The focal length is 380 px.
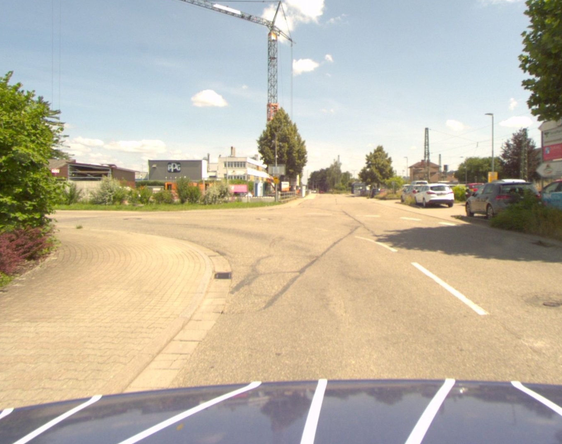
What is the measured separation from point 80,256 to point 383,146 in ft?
217

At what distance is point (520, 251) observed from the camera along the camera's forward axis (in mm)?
8244

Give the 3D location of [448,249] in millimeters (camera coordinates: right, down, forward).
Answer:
(4218, 681, 9009)

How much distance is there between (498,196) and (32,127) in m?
13.4

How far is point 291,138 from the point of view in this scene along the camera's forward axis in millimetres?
45566

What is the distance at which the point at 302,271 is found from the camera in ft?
24.7

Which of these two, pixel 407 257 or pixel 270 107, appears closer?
pixel 407 257

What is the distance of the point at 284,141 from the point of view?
151 ft

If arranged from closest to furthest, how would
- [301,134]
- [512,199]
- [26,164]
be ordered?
[26,164], [512,199], [301,134]

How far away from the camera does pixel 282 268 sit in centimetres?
797

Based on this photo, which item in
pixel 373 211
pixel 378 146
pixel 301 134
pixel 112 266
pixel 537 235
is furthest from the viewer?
pixel 378 146

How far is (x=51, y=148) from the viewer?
8444 mm

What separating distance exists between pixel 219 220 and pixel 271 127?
3103 cm

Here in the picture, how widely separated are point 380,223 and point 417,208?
8669 mm

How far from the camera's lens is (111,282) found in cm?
698

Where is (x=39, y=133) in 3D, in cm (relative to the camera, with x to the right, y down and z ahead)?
(-498, -190, 846)

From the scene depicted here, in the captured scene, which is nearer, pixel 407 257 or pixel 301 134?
pixel 407 257

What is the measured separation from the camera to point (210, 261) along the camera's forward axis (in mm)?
9114

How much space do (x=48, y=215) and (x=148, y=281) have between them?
3.65 metres

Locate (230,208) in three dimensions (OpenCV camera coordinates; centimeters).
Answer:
(-340, -102, 2762)

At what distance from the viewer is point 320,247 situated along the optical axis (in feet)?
33.1

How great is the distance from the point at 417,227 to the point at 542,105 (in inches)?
234
